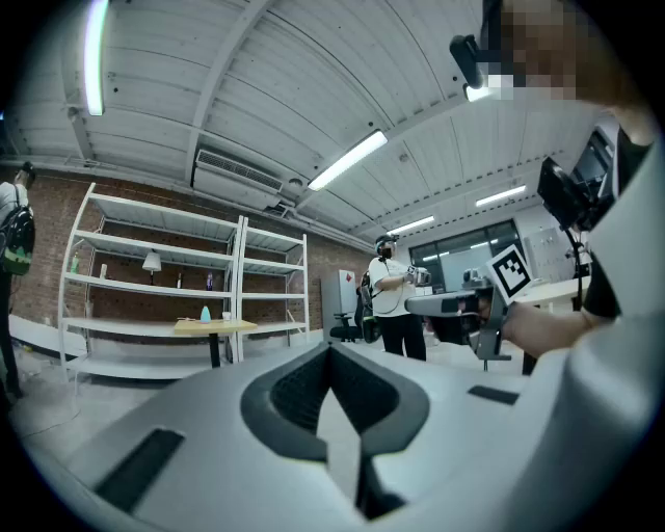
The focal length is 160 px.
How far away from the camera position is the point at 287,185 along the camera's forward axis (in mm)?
2503

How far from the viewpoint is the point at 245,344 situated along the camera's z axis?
2.013 m

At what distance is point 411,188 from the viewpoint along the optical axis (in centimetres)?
269.3

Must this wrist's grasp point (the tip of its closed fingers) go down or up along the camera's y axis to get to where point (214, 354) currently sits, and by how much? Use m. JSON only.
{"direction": "down", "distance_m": 0.698}

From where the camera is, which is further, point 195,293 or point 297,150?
point 297,150

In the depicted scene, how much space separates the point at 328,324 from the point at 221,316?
6.254ft

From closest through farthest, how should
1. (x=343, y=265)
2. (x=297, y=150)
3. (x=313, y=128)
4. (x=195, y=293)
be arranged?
(x=195, y=293)
(x=313, y=128)
(x=297, y=150)
(x=343, y=265)

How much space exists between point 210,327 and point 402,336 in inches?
61.44

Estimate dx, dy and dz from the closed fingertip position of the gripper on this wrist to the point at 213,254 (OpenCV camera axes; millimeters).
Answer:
(-1299, -177, 1359)

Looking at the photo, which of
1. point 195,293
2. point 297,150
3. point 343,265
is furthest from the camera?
point 343,265

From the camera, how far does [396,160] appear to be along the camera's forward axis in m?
2.067

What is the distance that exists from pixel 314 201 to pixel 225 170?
1.715 meters

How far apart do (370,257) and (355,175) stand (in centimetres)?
331.1

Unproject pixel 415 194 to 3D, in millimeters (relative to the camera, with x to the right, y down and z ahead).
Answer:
(1727, -1474, 2888)

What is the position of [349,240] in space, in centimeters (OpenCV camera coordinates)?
(47.2, -67.5, 419.5)

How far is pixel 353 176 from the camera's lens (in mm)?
2403

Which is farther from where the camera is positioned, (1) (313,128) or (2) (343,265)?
(2) (343,265)

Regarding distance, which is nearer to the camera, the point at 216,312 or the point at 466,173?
the point at 216,312

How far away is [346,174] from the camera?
231.0 cm

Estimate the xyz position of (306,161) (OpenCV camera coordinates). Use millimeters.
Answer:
(-386, -1536, 2054)

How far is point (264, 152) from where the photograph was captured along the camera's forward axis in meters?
1.790

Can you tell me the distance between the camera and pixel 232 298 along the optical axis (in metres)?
1.528

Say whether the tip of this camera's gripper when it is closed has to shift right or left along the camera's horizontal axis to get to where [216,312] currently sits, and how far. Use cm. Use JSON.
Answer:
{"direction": "left", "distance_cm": 162.1}

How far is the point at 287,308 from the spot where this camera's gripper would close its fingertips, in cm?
268.1

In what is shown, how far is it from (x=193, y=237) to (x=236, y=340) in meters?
1.569

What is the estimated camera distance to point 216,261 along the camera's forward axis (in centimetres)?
173.3

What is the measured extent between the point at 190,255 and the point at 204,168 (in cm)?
117.4
